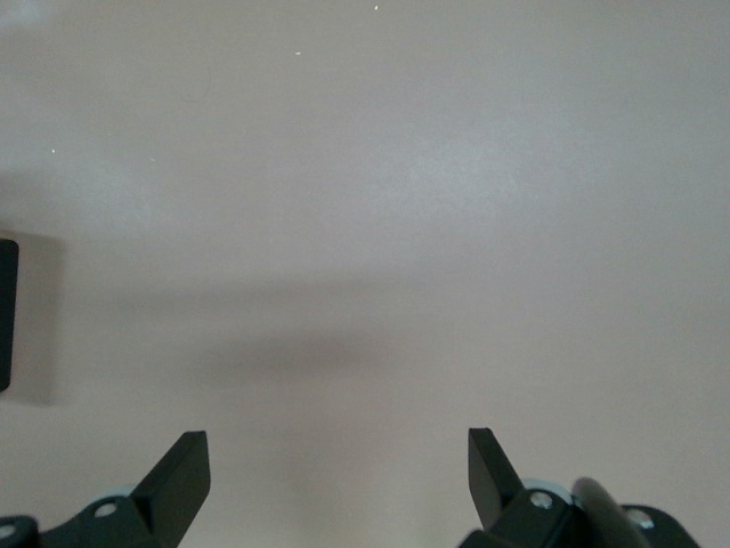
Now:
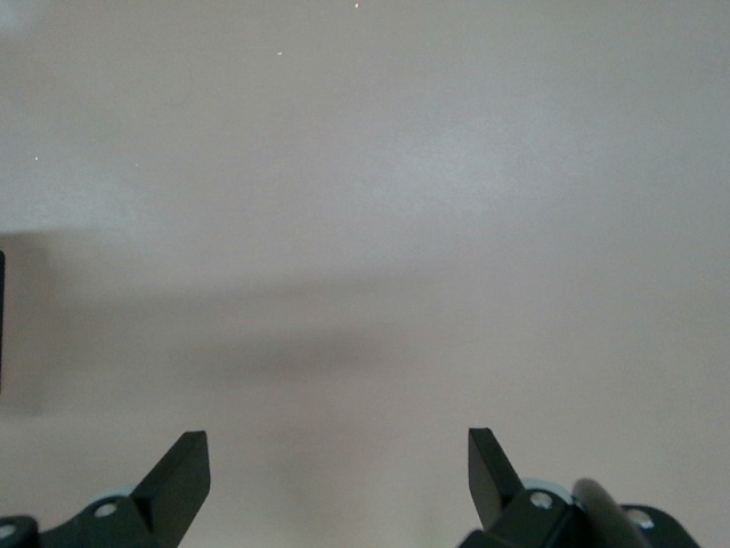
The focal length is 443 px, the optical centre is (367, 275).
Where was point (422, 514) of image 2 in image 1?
[427, 514]
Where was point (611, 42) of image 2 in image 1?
[628, 51]
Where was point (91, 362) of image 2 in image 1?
[101, 355]
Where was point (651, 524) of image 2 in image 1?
on the gripper
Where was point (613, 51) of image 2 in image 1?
[628, 60]
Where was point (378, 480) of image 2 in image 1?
[383, 479]
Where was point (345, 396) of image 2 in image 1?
[353, 395]
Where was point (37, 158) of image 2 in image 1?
[53, 150]
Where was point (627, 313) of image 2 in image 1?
[636, 319]
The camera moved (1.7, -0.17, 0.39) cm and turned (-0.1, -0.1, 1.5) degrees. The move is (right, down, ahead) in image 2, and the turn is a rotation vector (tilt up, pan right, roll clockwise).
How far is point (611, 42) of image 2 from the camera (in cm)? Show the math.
Match in image 1: (628, 51)
Lens distortion: small
With the camera's turn undone = (628, 51) rotated by (0.1, 0.1, -1.5) degrees = (623, 43)
Parallax in x = 623 − 611 = 12 px
Pixels from centre = 623 − 367 = 256 px
Depth = (focal length × move right − pixels from centre × move ahead) ÷ parallax = (443 × 1.7 − 256 × 0.39) ÷ 12 = (753.1 − 99.84) ÷ 12 = 653.26 ÷ 12 = 54.4 cm
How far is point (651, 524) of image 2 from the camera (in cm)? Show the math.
Match in image 1: it moves with the camera, so can't triangulate
Depth ≈ 9.2 cm
